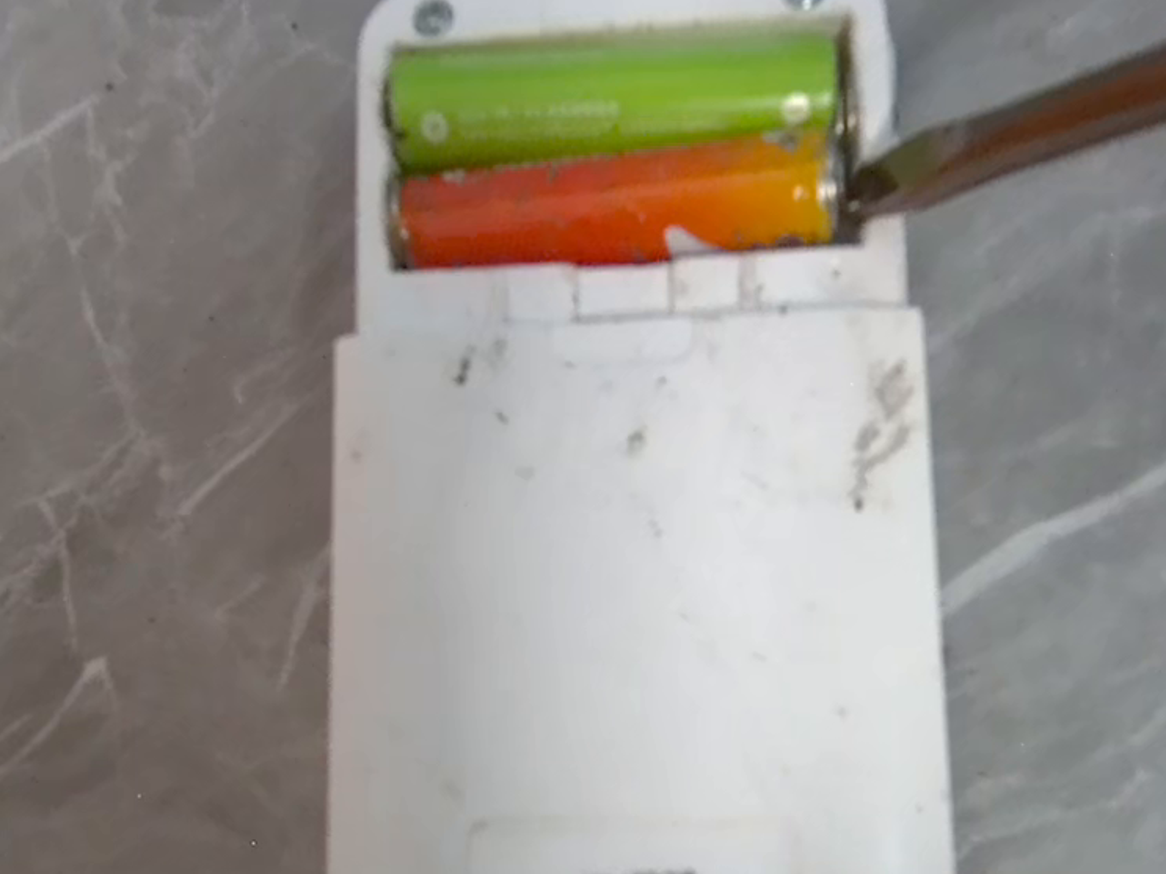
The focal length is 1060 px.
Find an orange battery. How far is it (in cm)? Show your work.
Position in the image: (601, 212)
Edges: (395, 235), (839, 184)
Span in pixels = √((839 − 395)² + (235 − 184)²) = 447 px
True span ≈ 4.3 cm
Distance = focal length × true span ÷ span in pixels = 1060 × 4.3 ÷ 447 = 10.2 cm
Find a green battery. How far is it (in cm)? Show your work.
Position in the image: (528, 101)
Edges: (387, 113), (839, 72)
Span in pixels = √((839 − 387)² + (113 − 72)²) = 454 px
True span ≈ 4.4 cm
Distance = focal length × true span ÷ span in pixels = 1060 × 4.4 ÷ 454 = 10.3 cm
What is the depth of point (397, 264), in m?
0.10
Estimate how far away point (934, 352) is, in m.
0.11
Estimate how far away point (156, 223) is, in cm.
13.8
